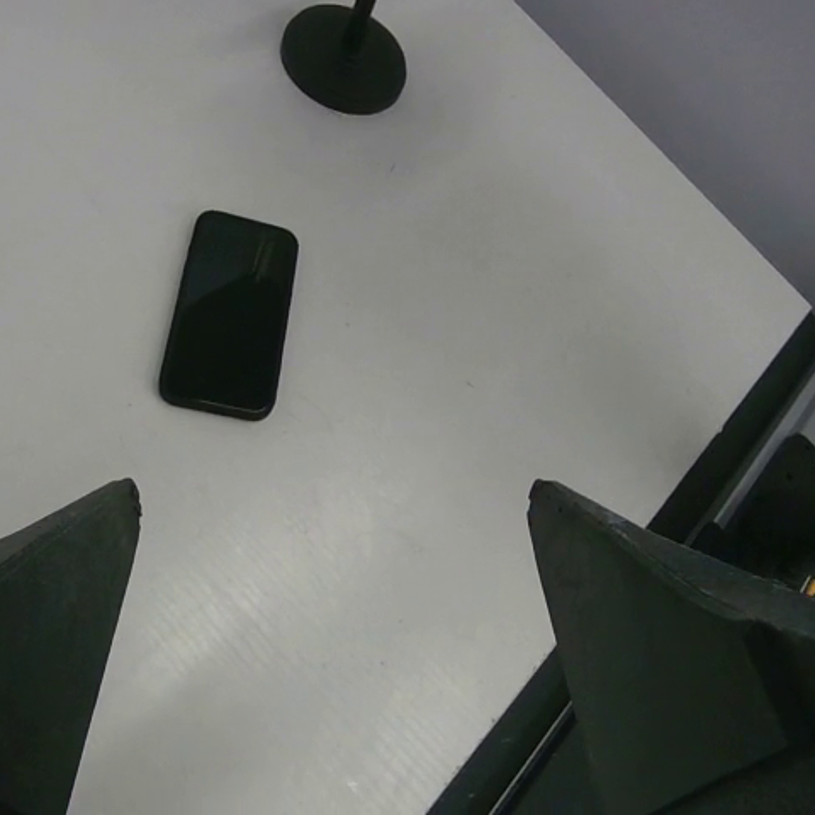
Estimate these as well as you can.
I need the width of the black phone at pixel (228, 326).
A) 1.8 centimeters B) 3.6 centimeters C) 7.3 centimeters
C) 7.3 centimeters
